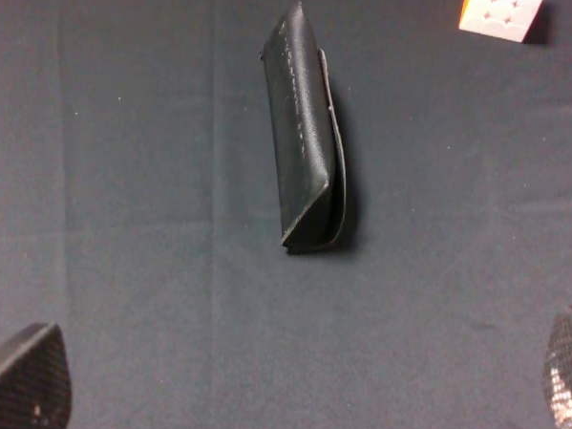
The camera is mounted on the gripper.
1. How far away does pixel [254, 330] sit from the point where this was shot in inches?
14.9 in, roughly.
2. How do pixel [241, 222] and pixel [481, 69] compare, which is closer to the camera?
Pixel [241, 222] sits closer.
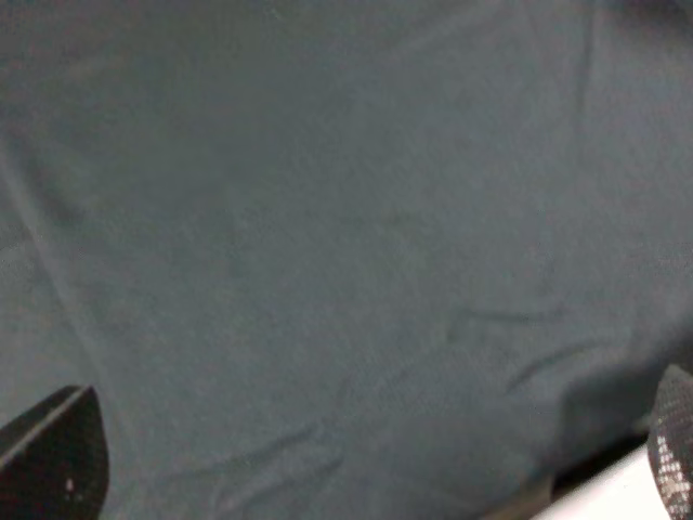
3. How far away does pixel [306, 377] sit from the point where this was shot in inches?
13.5 in, roughly.
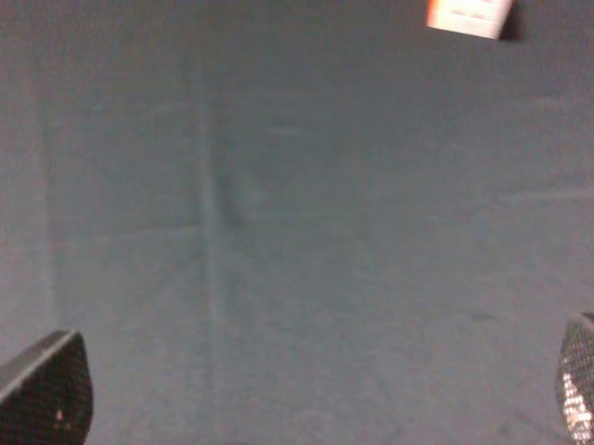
4. How far away does pixel [478, 272] sit from the point where this was shot in inches?
15.4 in, roughly.
